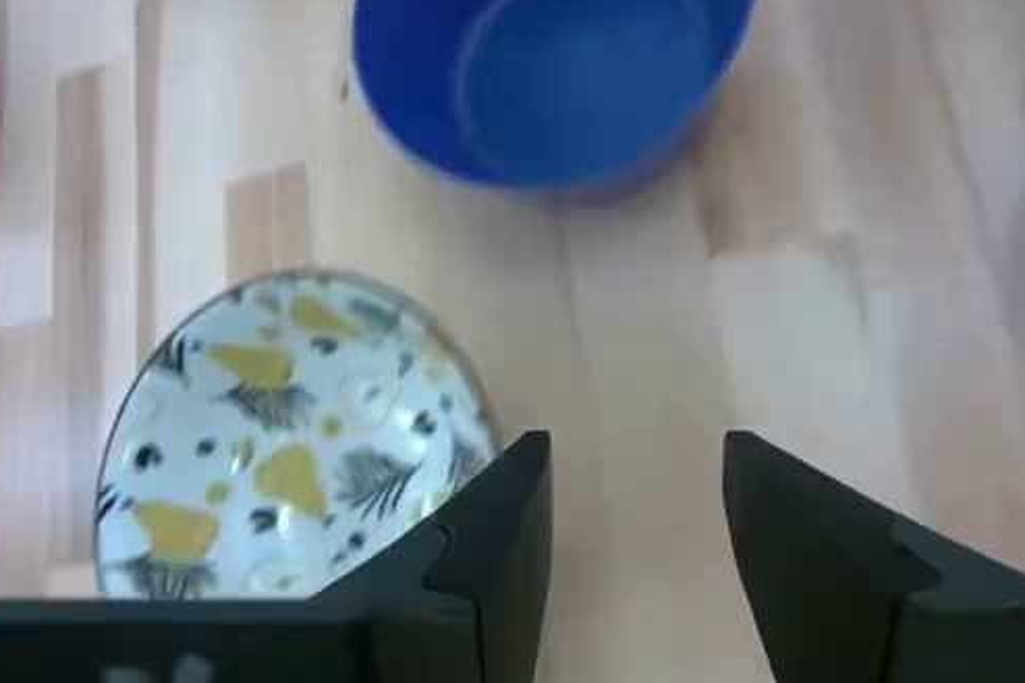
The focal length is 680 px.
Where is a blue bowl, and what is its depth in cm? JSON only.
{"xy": [544, 65], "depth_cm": 22.8}
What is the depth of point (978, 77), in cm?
19.4
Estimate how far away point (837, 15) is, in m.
0.208
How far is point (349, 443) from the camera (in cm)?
20.1
